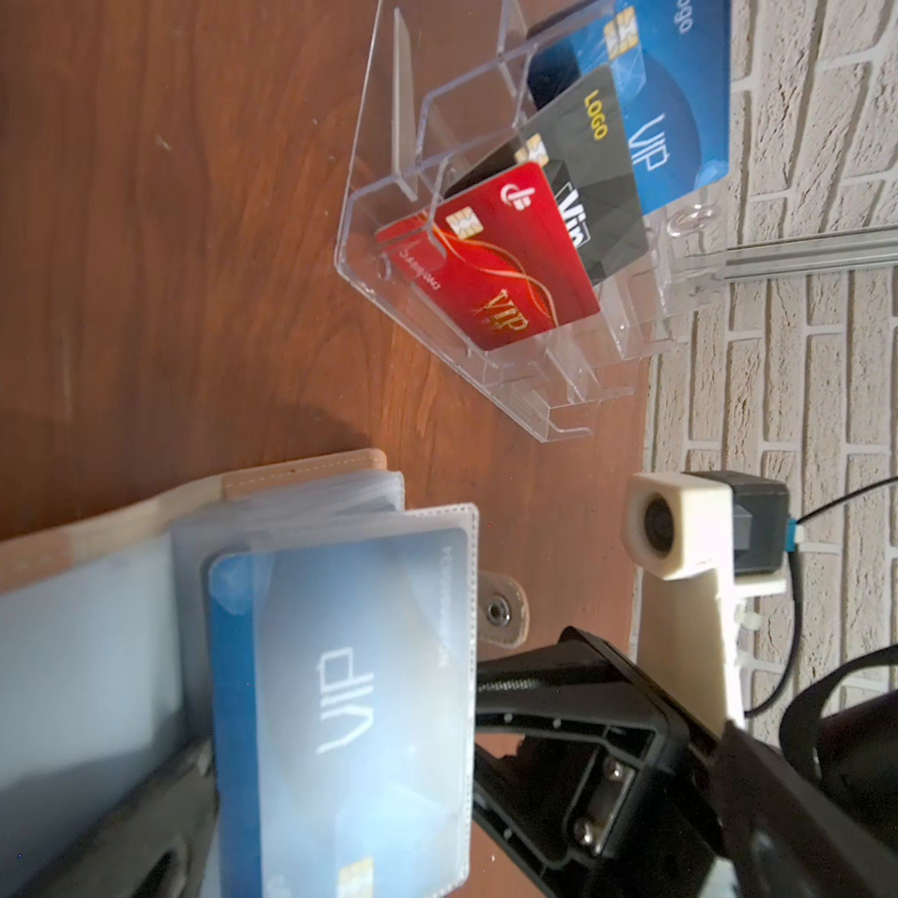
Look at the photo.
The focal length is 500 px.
Prompt: How much should the claw move across and up or down to aim at the red VIP card located at (499, 269) in meters?
Response: Move 0.011 m to the right and 0.064 m up.

Prompt: What's the move from fingertips to the black VIP card located at (574, 135), per gripper axis in meters?
Response: 0.031 m to the right, 0.102 m up and 0.115 m forward from the fingertips.

Prompt: I need to line up with the blue credit card located at (664, 42). How far sideways in meters?
Response: Probably 0.059 m to the right.

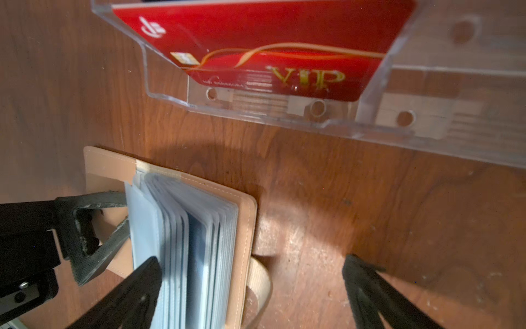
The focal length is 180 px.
Prompt: How much should the claw move across and up or down to aim at the beige card holder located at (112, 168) in meters?
Response: Move 0.120 m to the left and 0.014 m up.

Prompt: What's the move from fingertips to the red card, per gripper axis in meters?
Response: 0.014 m to the right, 0.092 m up and 0.003 m forward from the fingertips.

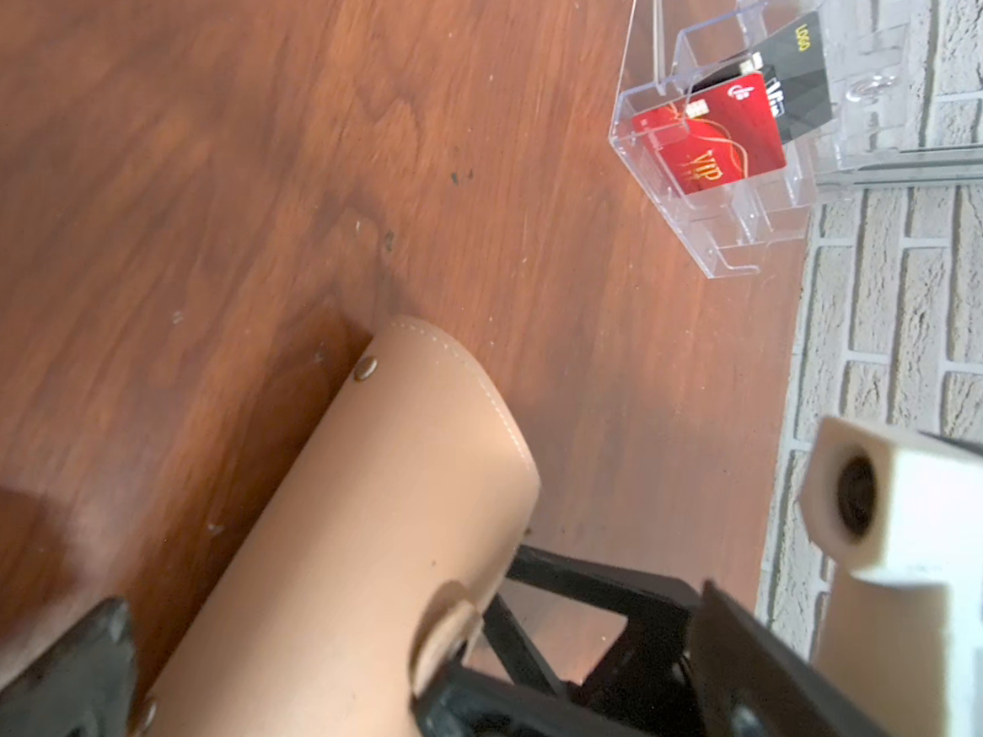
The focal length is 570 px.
Prompt: How much should the claw move across and up or down to aim at the red VIP card in meters?
Response: Move 0.147 m to the right and 0.025 m up.

